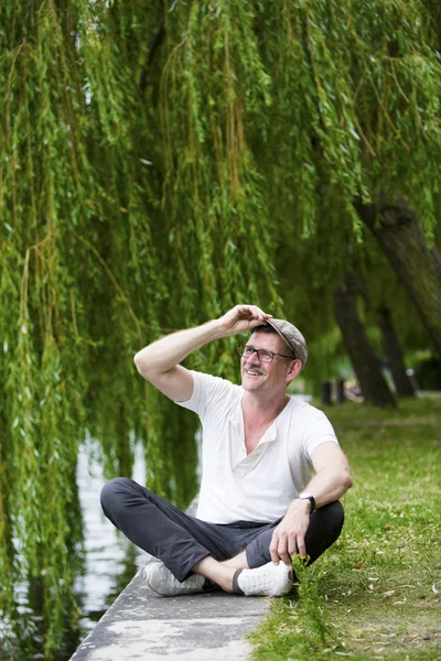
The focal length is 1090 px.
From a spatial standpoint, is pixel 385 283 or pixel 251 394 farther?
pixel 385 283

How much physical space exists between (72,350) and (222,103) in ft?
5.89

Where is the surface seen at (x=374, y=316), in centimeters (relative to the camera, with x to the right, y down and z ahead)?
(312, -28, 2205)

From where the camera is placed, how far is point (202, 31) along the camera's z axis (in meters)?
6.71

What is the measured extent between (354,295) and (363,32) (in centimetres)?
1117

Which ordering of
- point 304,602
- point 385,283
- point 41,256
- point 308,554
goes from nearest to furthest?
1. point 304,602
2. point 308,554
3. point 41,256
4. point 385,283

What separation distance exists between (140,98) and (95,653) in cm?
476

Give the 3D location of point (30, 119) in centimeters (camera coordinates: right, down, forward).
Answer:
(-117, -130, 668)

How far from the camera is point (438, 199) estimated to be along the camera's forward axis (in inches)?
453

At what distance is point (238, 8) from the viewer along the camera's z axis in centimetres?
651

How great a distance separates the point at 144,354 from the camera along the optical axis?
178 inches

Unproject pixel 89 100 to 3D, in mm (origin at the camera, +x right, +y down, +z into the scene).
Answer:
(-836, -1471, 6945)

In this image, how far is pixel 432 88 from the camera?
6.72m

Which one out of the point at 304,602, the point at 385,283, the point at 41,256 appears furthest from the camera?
the point at 385,283

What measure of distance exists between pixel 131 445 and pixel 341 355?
2049 cm

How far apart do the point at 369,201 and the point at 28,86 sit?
86.4 inches

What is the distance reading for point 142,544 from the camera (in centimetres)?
436

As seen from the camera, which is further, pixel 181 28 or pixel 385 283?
pixel 385 283

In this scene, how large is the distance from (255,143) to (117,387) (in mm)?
1985

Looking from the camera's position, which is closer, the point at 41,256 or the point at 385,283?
the point at 41,256

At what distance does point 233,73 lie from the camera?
6.64 m

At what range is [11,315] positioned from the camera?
646 centimetres

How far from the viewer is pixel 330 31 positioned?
6.90 metres
